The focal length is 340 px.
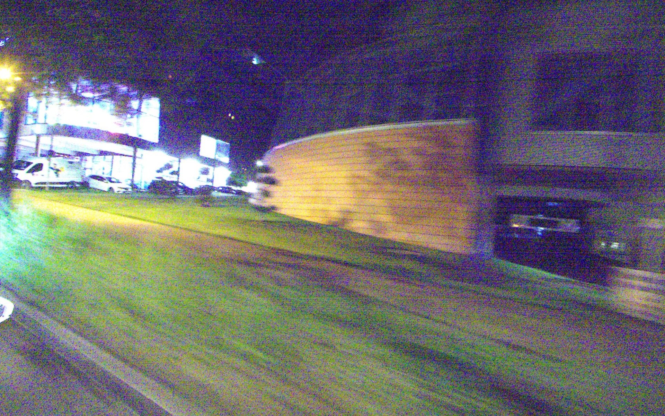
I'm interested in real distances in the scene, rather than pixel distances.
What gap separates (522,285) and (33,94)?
49.1 ft

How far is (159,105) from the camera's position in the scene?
12184 mm

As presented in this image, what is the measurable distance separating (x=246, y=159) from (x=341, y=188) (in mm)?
41668

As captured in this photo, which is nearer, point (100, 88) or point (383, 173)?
point (100, 88)

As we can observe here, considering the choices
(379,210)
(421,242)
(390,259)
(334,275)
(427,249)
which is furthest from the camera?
(379,210)

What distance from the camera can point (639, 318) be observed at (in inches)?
240

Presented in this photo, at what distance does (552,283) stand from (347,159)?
9.57m

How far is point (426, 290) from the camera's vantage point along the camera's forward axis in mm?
6858

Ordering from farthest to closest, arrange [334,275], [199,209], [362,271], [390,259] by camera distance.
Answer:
[199,209] > [390,259] > [362,271] > [334,275]

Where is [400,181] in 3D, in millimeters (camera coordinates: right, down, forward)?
(2662, -1364, 13694)

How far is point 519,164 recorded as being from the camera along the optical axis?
1492cm

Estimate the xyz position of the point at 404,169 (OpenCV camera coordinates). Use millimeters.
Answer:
(2835, -1876, 13798)

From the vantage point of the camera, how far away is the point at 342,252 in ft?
33.1

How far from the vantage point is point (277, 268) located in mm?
7292

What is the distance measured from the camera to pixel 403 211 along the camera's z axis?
13.3 metres

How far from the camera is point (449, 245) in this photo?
39.9 feet

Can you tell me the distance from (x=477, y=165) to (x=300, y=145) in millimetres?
12284

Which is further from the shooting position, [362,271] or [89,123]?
[89,123]

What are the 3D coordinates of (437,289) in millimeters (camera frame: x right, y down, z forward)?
(2142, 1428, 7054)

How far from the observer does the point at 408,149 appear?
14.0 meters

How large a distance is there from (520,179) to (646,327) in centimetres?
1936

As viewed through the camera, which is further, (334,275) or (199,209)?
(199,209)

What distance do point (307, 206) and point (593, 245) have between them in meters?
28.6
